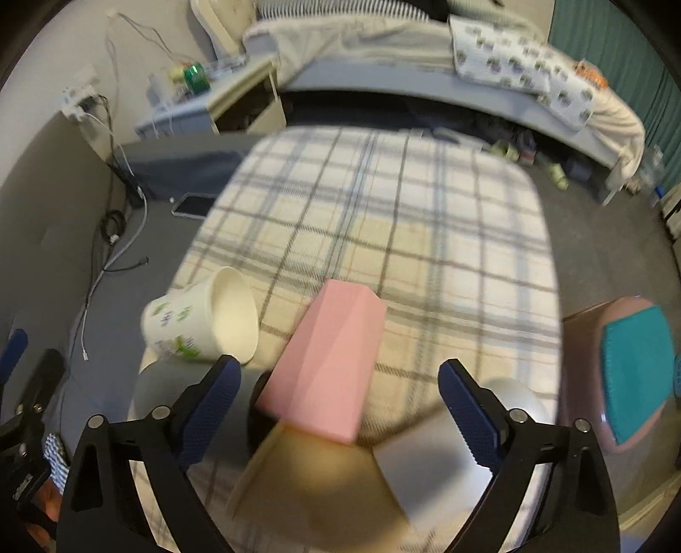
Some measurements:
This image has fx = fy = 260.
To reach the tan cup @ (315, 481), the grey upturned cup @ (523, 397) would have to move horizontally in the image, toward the left.
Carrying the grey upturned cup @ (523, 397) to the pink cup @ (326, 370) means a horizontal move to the left in the frame.
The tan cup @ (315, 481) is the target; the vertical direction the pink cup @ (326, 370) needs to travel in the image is down.
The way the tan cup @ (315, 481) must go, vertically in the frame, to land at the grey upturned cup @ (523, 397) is up.
